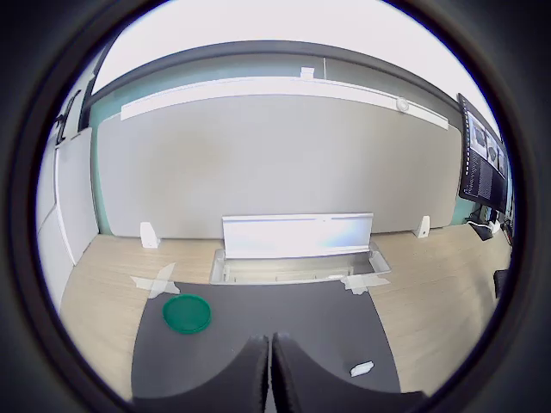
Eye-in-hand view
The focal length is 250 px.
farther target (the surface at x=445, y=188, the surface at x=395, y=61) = The surface at x=445, y=188.
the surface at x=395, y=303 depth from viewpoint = 13.8 inches.
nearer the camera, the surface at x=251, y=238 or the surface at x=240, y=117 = The surface at x=240, y=117.
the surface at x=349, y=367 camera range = 9.6 inches.
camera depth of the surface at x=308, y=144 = 16.9 inches.
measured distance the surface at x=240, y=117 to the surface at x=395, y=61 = 14.7 inches.
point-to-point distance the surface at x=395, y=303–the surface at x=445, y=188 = 14.3 inches.
